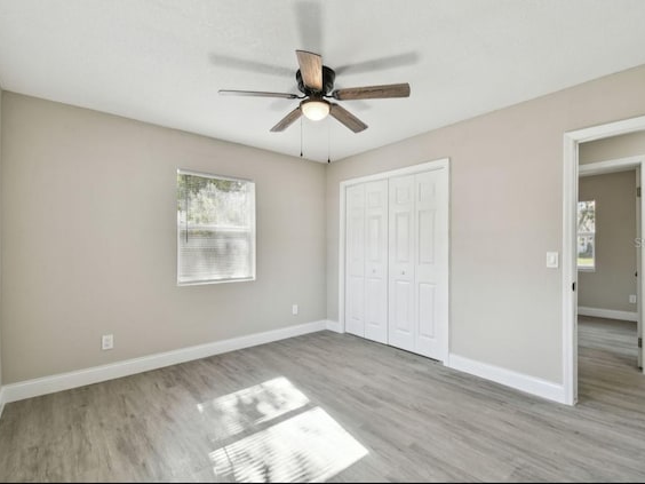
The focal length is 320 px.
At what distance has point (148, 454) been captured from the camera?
1.99 meters

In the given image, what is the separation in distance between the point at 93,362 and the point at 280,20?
3.26 meters

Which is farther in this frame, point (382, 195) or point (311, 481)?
point (382, 195)

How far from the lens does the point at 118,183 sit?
3.20 metres

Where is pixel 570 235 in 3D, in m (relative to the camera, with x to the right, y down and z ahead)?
(2.03, -0.06, 2.63)

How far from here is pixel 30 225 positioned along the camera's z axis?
2.78m

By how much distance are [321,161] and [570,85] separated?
3.06 m

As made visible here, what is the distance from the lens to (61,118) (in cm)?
293

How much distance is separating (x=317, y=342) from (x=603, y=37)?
3.89 metres

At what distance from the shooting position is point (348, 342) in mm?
4257

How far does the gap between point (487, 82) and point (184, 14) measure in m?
2.22

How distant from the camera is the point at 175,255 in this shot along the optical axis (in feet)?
11.6

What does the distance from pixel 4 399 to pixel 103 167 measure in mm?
2068

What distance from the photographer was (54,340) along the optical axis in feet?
9.41

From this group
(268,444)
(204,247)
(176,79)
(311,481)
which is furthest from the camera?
(204,247)

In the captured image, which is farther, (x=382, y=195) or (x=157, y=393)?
(x=382, y=195)

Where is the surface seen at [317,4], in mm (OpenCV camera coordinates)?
(-26, -1300, 1776)

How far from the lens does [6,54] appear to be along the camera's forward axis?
2.23m

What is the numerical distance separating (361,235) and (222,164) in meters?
2.03

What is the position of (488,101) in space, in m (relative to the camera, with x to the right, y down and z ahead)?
(1.49, -1.26, 2.89)

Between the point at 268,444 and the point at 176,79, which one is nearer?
the point at 268,444

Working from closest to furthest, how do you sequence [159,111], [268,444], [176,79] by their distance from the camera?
[268,444] → [176,79] → [159,111]

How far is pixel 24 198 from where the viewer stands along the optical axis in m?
2.76
